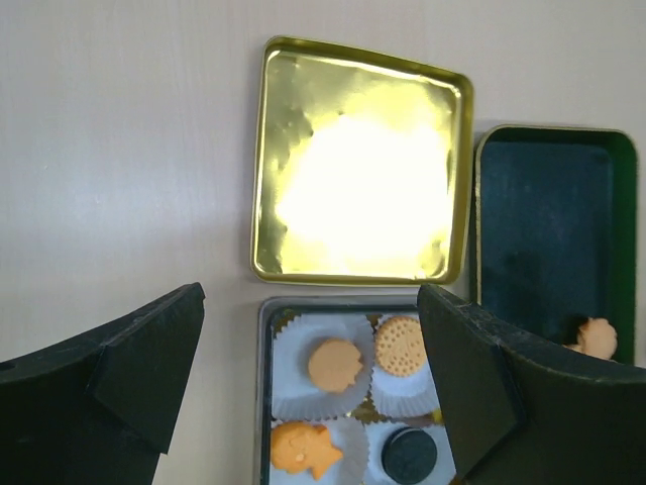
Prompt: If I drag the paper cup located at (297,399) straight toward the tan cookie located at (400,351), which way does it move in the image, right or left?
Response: right

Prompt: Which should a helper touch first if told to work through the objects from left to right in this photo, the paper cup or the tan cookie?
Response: the paper cup

